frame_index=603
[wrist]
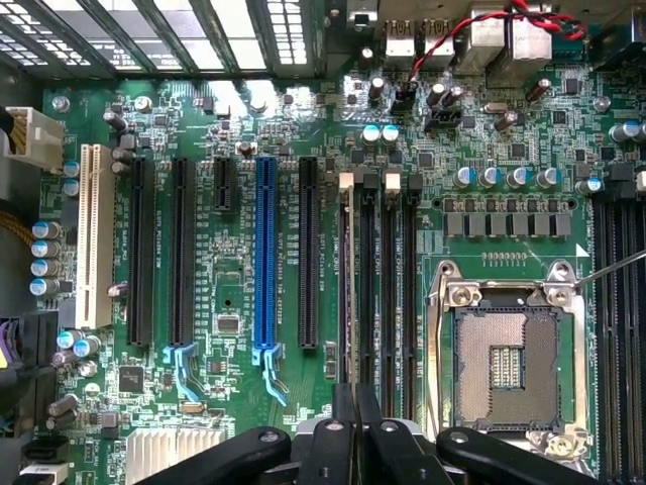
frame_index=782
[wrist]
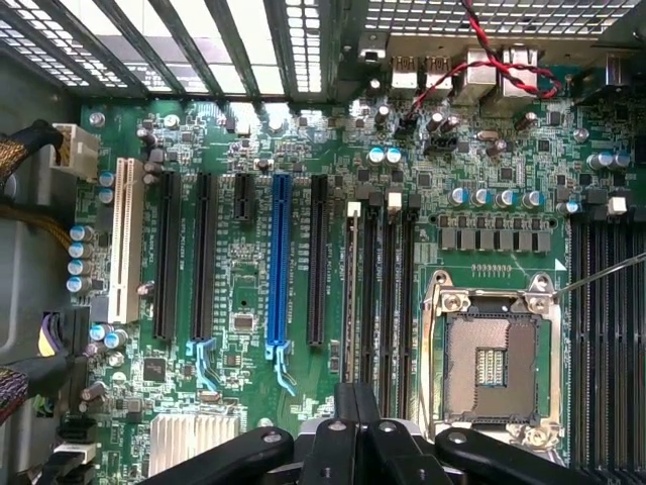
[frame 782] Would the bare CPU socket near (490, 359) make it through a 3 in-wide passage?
yes
